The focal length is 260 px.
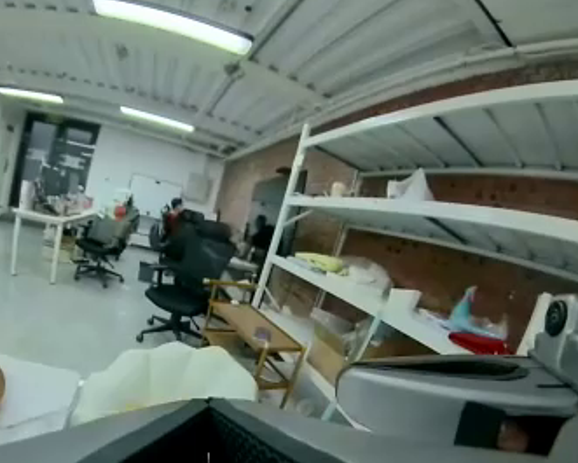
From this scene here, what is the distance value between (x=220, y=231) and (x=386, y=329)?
5.501 feet

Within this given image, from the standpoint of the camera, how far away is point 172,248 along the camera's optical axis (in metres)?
3.20

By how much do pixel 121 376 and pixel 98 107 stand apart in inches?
192.36

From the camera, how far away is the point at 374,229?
2.04 meters

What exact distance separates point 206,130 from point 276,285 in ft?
11.43

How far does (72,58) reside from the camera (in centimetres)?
254.7

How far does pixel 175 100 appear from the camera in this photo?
396.3 centimetres

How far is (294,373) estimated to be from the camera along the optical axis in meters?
1.24

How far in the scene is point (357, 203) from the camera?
1.35m

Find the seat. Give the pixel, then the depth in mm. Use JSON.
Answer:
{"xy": [166, 374], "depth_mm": 1029}

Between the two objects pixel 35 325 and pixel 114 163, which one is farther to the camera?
pixel 114 163

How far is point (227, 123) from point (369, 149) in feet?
11.56

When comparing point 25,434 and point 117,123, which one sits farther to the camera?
point 117,123

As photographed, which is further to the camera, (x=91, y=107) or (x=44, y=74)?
(x=91, y=107)

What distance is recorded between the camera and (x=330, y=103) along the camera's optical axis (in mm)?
2942

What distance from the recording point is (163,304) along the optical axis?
1820 millimetres

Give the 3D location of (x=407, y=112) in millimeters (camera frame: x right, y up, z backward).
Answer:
(563, 547, -1230)

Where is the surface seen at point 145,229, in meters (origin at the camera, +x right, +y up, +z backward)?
(-2.803, 0.097, -4.755)
